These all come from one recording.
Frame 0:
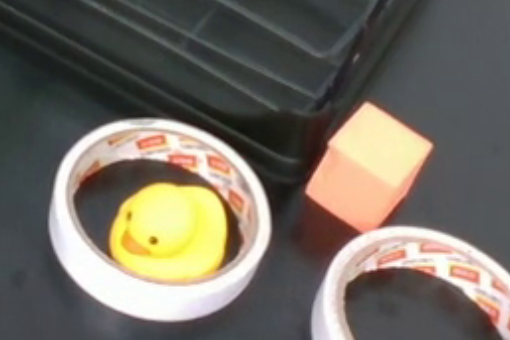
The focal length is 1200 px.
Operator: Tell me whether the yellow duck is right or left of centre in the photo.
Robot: left
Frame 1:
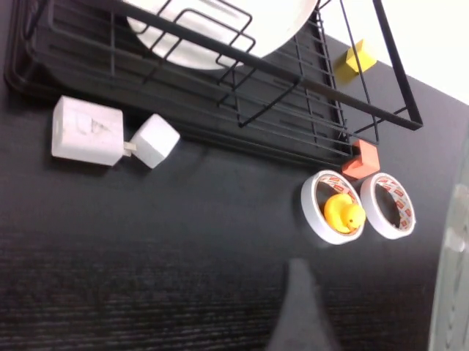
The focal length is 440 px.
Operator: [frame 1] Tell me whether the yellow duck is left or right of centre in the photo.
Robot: right
